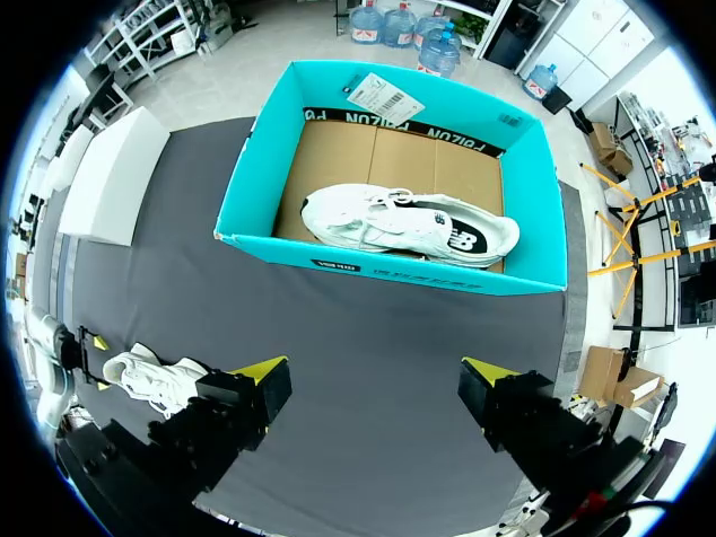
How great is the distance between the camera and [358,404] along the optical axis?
0.33 meters

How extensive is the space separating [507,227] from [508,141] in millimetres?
212

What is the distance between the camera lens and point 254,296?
352 mm

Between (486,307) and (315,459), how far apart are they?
40.4cm

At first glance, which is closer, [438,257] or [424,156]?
[438,257]

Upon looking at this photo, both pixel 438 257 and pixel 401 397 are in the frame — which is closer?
pixel 438 257

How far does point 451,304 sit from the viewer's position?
0.35m

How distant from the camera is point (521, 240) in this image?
0.31 m

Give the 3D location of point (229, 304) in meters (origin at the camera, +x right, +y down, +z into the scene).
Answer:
(-0.213, 0.057, 0.350)

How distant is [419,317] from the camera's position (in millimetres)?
351

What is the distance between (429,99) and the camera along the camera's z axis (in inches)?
11.51

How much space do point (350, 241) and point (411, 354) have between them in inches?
7.68

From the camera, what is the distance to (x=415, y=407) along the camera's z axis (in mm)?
331

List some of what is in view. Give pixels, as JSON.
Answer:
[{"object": "teal shoebox", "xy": [382, 270]}]

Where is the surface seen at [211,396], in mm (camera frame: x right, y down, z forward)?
(-48, 40, 57)

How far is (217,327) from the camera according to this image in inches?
13.52

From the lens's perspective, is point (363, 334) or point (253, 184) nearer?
point (253, 184)

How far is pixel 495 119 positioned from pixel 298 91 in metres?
0.33
